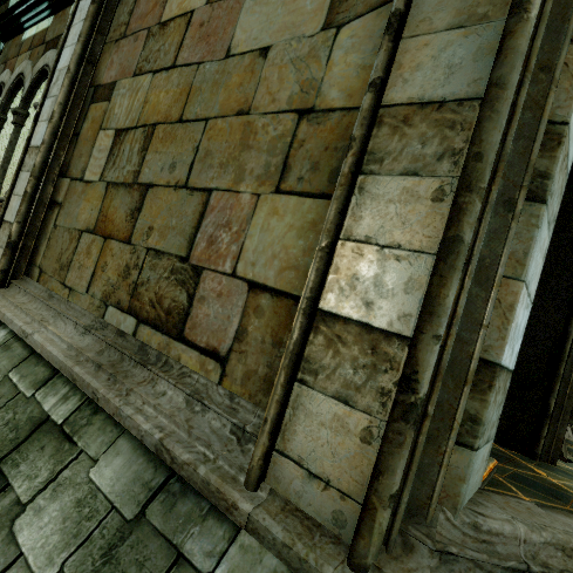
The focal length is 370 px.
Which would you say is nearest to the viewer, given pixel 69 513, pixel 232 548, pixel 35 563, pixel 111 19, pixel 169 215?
pixel 232 548

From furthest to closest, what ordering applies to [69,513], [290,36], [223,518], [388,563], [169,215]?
[169,215] > [290,36] > [69,513] > [223,518] > [388,563]

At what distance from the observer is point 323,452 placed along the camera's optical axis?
56.1 inches

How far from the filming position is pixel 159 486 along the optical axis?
5.46ft

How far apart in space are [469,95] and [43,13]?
6713mm

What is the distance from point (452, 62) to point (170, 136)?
2.10 metres

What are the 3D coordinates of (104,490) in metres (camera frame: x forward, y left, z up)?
(1.74, 0.83, -0.94)

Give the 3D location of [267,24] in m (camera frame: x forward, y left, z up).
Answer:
(2.48, 0.12, 1.72)

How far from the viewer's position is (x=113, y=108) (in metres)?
3.59

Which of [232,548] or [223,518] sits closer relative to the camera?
[232,548]

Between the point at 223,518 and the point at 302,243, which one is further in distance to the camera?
the point at 302,243

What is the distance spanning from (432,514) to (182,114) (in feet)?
9.56

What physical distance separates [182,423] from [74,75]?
13.0ft

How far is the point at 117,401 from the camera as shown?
83.4 inches

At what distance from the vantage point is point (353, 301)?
1.49m

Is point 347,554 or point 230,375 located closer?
point 347,554

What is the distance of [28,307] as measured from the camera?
3.43 metres

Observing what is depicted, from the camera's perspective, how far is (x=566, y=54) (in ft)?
4.50

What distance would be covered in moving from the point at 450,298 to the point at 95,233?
9.77 feet

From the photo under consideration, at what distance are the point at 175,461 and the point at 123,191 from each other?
2.25 m

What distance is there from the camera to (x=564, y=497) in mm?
3130

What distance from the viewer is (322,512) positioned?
4.51 feet

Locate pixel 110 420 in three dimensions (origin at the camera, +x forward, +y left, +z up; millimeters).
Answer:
(2046, 946, -724)
